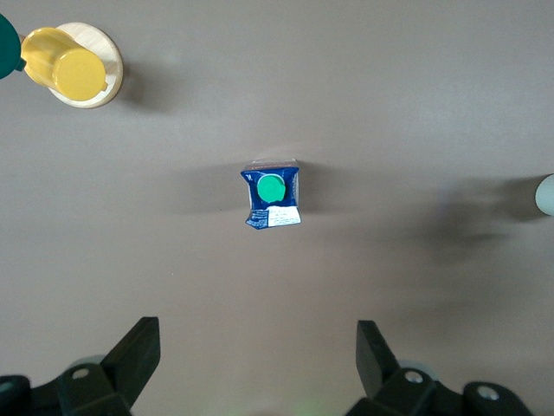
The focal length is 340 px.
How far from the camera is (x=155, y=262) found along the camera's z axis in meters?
0.630

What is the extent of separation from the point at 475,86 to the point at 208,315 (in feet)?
2.081

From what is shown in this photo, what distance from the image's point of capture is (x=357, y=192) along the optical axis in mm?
601

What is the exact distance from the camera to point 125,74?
561mm

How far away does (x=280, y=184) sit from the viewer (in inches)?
15.45

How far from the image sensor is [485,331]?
659 millimetres

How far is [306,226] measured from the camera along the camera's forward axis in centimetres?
61.5

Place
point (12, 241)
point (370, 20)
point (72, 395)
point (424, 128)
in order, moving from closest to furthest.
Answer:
point (72, 395) < point (370, 20) < point (424, 128) < point (12, 241)

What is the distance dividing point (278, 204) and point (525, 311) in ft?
1.899

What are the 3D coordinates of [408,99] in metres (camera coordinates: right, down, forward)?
(0.218, -0.191, 0.567)

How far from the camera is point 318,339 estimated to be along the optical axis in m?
0.663

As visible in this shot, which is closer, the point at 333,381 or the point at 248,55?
the point at 248,55

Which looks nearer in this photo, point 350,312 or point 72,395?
point 72,395

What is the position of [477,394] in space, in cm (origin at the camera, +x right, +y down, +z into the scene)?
(5.7, 5.3, 9.6)

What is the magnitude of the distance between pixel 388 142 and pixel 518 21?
27.7cm

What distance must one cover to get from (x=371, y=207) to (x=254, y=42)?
34.6cm

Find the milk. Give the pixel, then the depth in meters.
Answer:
(271, 195), 0.395 meters

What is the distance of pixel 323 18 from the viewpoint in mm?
541
